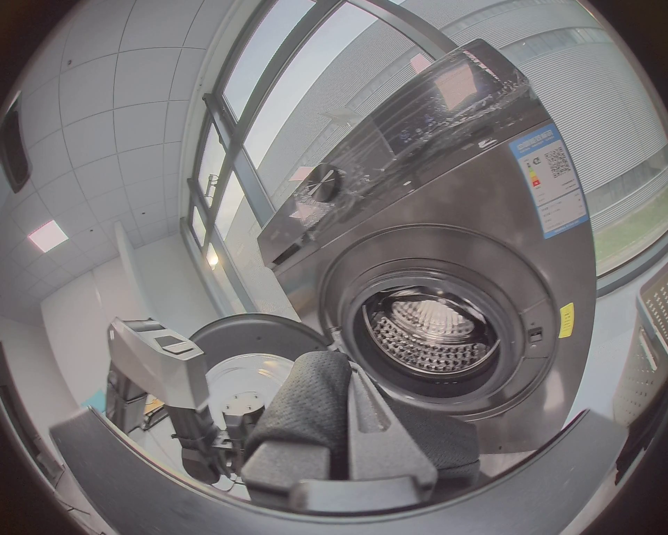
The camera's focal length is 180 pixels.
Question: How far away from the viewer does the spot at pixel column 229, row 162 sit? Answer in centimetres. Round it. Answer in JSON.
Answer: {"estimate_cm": 136}

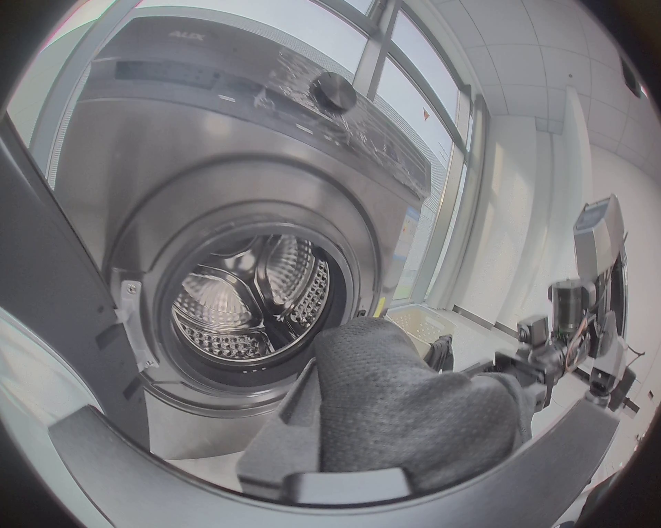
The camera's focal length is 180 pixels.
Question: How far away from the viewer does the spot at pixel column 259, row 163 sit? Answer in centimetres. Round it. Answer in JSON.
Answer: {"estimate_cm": 17}

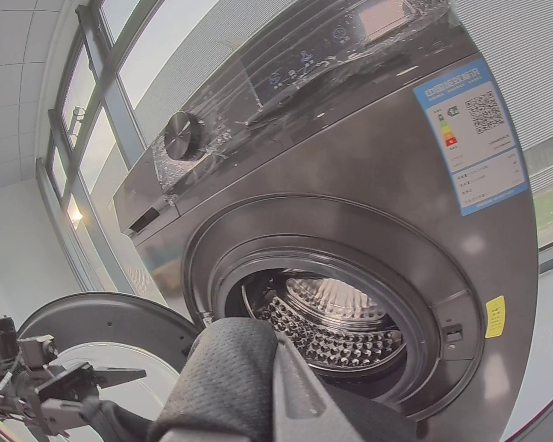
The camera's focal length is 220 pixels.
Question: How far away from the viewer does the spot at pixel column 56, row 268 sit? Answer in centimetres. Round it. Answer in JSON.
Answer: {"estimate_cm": 243}

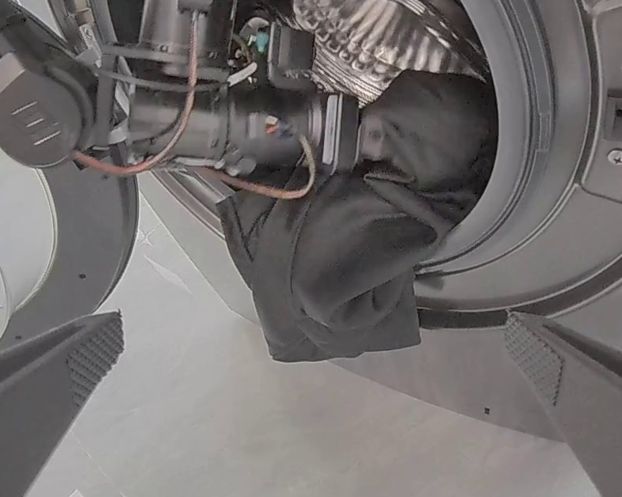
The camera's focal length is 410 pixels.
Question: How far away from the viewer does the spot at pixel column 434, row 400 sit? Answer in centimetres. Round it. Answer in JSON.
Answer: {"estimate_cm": 52}

